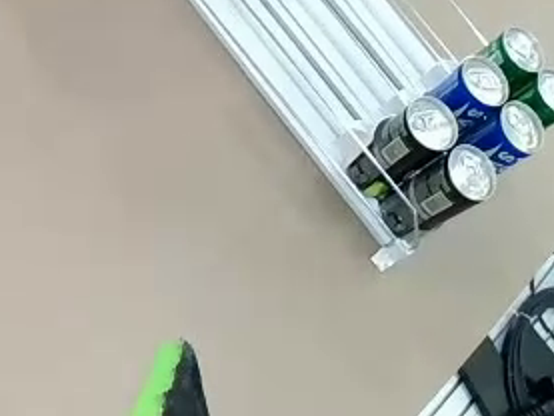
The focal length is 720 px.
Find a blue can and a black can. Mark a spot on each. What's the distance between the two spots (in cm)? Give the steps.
Blue can: pixel (477, 87), depth: about 64.0 cm
Black can: pixel (415, 135), depth: about 60.2 cm
Gap across the image: about 7.4 cm
Depth gap = 64.0 - 60.2 = 3.8 cm
Distance = sqrt(gap across the image^2 + depth gap^2) = sqrt(7.4^2 + 3.8^2) = 8.3 cm
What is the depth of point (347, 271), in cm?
66.4
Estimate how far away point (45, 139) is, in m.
0.58
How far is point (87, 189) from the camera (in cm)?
57.6
